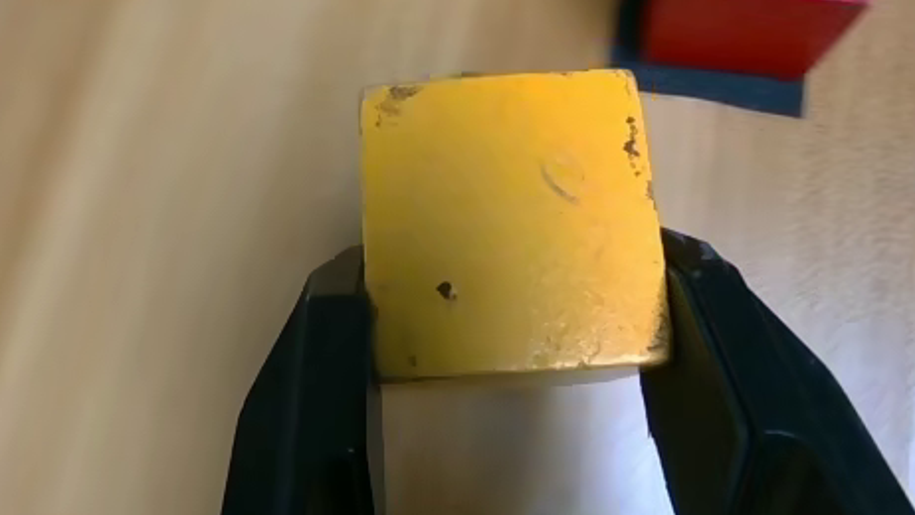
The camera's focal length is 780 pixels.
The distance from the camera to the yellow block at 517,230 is 10.8 centimeters.
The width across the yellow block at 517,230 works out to 4.1 centimeters.
